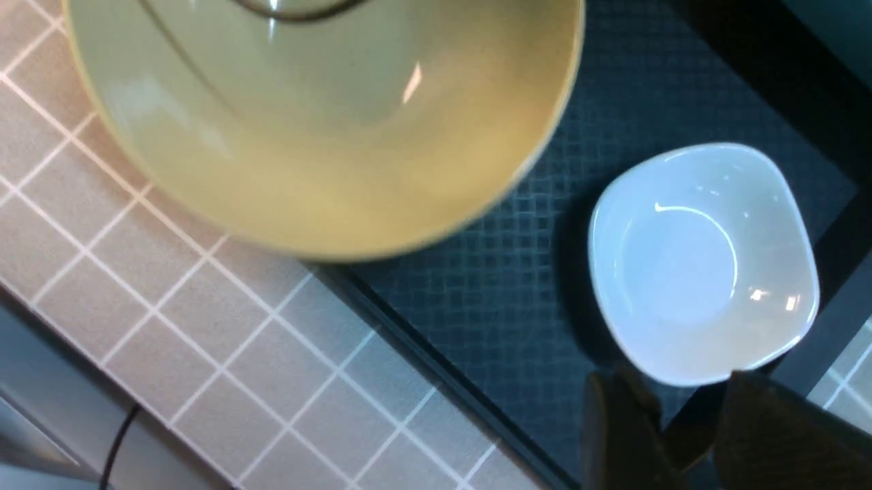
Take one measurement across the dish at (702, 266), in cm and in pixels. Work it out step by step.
True size ≈ 12.8 cm
Edge pixels: (596, 303), (804, 225)
Apparent size = sqrt((804 - 596)^2 + (303 - 225)^2) = 222 px
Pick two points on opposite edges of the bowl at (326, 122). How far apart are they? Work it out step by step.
True size ≈ 19.3 cm
Edge pixels: (108, 130), (553, 130)
Apparent size = 553 - 108 = 445 px
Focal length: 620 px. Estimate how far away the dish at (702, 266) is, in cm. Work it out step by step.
Depth = focal length * true size / apparent size = 620 * 12.8 / 222 = 35.7 cm
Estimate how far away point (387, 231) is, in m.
0.286
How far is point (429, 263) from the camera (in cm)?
35.6
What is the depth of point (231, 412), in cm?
34.0
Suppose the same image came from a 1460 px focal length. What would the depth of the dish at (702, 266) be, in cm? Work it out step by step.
Depth = focal length * true size / apparent size = 1460 * 12.8 / 222 = 84.2 cm
